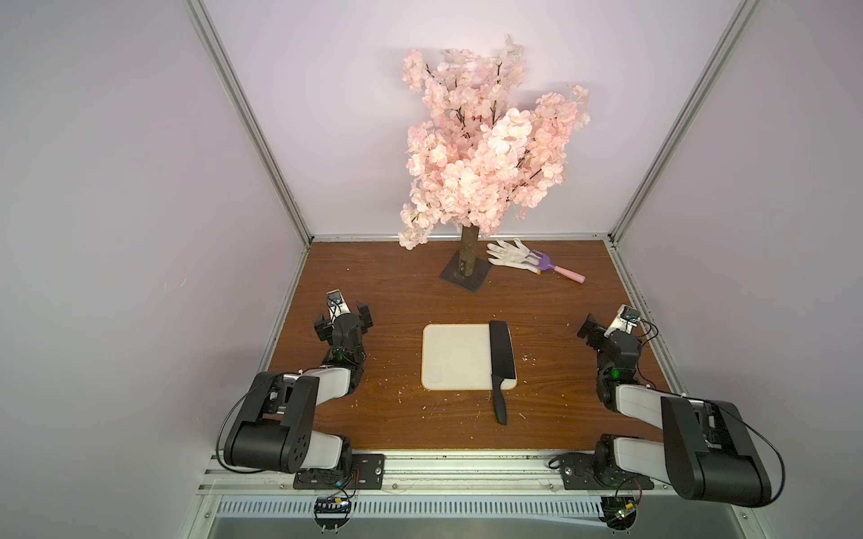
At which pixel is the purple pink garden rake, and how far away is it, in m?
(545, 263), 1.136 m
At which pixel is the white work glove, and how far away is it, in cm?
(500, 252), 118.7 cm
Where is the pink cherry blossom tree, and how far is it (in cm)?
(476, 158), 61.7 cm
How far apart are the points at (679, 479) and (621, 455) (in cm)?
20.3
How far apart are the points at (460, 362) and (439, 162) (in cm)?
54.5
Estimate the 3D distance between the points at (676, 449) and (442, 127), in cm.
75.0
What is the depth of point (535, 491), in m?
0.732
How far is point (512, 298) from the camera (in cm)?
106.8
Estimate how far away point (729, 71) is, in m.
0.786
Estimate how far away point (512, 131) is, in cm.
52.1
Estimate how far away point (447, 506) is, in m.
0.712
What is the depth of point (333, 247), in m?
1.258
